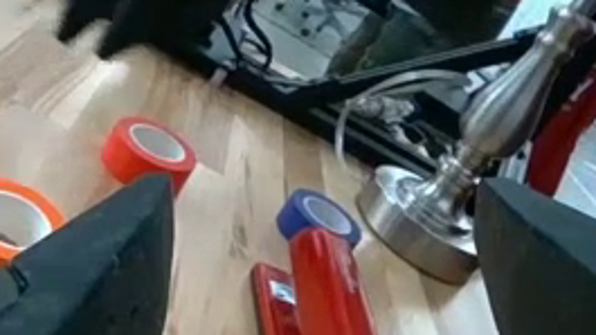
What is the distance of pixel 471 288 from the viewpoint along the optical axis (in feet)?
2.28

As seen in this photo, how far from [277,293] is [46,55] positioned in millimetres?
286

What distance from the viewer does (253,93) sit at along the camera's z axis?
780 mm

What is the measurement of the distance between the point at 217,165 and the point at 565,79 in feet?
1.06

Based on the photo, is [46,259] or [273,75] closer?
[46,259]

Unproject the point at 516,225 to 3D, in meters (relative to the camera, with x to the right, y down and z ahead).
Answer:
(0.027, 0.007, 0.095)

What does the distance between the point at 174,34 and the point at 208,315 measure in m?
0.17

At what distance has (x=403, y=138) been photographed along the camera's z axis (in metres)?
0.90

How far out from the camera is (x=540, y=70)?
2.075 feet

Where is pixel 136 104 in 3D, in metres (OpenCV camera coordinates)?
(-0.138, -0.054, 0.610)

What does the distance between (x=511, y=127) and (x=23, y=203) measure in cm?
44.0

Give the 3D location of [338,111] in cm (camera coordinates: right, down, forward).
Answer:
(4.4, -6.3, 80.9)

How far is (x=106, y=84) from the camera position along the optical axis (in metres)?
0.60

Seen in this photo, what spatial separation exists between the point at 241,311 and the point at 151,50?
1.211 feet

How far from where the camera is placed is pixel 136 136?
0.51 m

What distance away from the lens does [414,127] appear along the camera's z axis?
0.95 meters

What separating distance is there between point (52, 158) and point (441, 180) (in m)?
0.36

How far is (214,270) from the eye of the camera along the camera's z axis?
0.47m

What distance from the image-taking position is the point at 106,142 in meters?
0.51
